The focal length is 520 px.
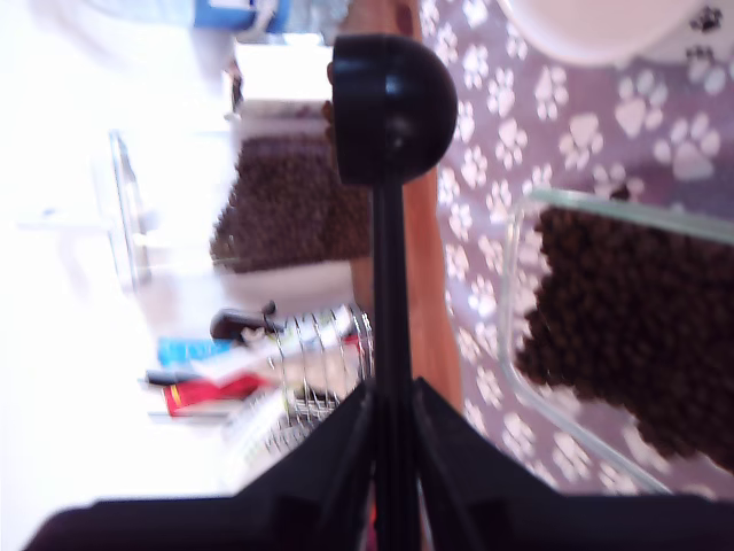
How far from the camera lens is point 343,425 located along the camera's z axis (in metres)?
0.103

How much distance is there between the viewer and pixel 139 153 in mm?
603

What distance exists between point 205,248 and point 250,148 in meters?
0.138

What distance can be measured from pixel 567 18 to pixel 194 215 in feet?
1.592

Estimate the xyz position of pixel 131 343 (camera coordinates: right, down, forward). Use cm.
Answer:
(-28.0, 7.1, 59.9)

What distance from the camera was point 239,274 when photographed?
23.67 inches

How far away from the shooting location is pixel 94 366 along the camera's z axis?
0.592m

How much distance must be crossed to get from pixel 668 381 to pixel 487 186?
222 millimetres

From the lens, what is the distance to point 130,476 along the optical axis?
605 mm

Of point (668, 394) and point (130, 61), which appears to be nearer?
point (668, 394)

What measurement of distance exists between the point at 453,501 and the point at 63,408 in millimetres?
630

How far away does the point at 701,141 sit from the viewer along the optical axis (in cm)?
25.4

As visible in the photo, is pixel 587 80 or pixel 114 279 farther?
pixel 114 279

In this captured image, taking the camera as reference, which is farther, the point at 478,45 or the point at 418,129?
the point at 478,45

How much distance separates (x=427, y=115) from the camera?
0.485ft

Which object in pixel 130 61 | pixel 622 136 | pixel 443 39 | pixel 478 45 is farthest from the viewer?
pixel 130 61

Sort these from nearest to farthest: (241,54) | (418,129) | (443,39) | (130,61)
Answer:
1. (418,129)
2. (443,39)
3. (241,54)
4. (130,61)

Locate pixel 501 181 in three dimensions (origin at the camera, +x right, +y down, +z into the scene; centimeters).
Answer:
(9.8, -7.7, 40.3)

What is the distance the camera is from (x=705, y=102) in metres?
0.249

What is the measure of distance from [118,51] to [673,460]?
65.5 cm

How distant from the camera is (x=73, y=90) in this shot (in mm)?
584

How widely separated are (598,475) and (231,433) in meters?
0.372

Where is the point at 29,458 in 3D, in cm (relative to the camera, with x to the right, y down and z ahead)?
(-38.5, 19.7, 57.9)
